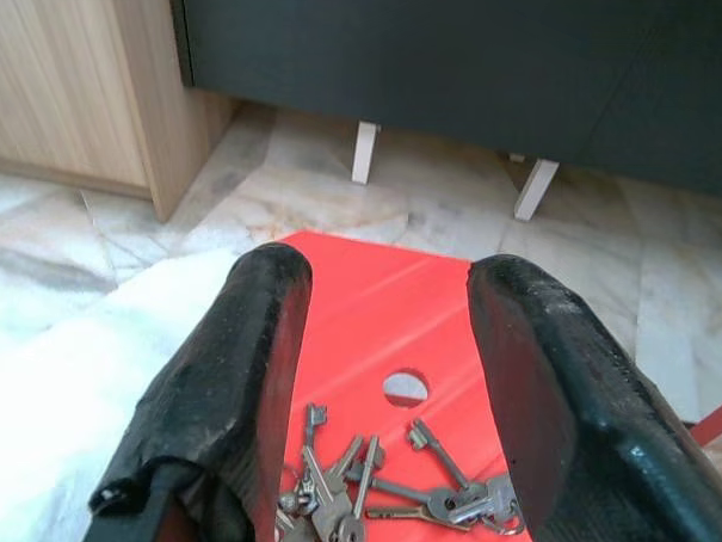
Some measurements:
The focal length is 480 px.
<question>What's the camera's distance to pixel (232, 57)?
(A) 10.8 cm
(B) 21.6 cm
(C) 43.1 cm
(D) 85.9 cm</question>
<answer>(D) 85.9 cm</answer>
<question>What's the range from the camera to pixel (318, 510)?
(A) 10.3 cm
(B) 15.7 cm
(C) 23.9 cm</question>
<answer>(C) 23.9 cm</answer>
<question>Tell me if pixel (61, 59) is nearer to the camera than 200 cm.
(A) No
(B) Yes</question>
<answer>(B) Yes</answer>
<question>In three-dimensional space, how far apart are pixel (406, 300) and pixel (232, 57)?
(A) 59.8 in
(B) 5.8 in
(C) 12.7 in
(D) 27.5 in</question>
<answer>(D) 27.5 in</answer>
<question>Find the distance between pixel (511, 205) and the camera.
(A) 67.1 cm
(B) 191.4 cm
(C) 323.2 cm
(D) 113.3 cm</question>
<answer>(D) 113.3 cm</answer>
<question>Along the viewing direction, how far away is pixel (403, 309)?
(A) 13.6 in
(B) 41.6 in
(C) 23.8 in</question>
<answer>(A) 13.6 in</answer>
